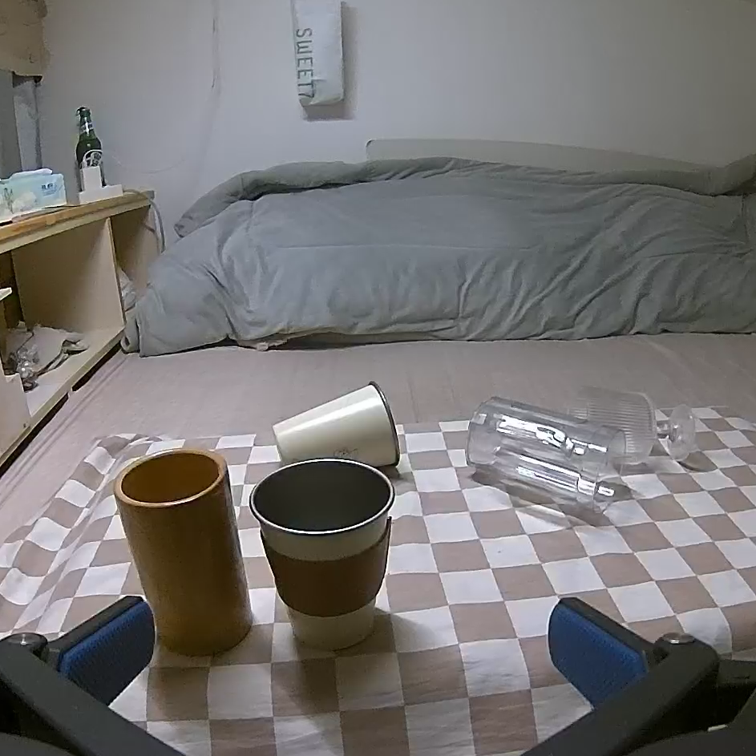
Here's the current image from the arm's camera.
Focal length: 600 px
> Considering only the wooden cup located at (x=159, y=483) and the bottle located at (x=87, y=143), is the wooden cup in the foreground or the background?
The foreground.
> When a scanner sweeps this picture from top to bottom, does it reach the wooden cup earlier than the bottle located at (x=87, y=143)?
No.
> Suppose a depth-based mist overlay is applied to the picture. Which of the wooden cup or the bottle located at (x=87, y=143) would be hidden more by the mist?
The bottle.
